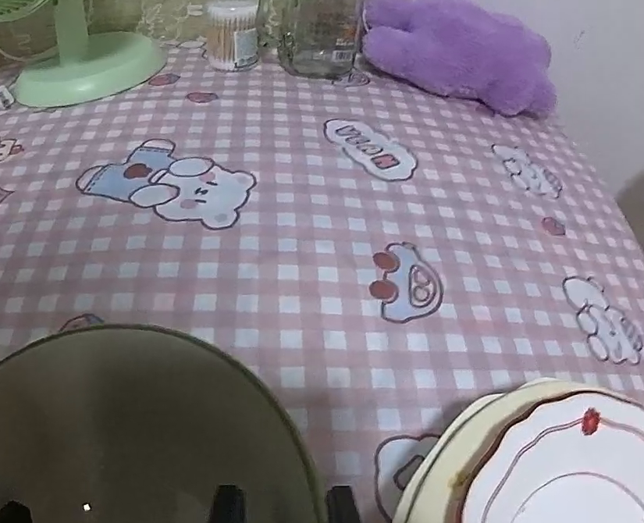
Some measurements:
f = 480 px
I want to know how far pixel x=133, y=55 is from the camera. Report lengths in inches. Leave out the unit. 18.2
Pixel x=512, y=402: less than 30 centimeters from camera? Yes
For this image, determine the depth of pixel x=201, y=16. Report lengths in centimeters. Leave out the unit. 53.4
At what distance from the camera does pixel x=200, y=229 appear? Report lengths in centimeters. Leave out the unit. 30.7
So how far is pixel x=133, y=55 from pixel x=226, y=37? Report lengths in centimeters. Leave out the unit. 10.2
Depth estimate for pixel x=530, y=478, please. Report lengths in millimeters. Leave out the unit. 178
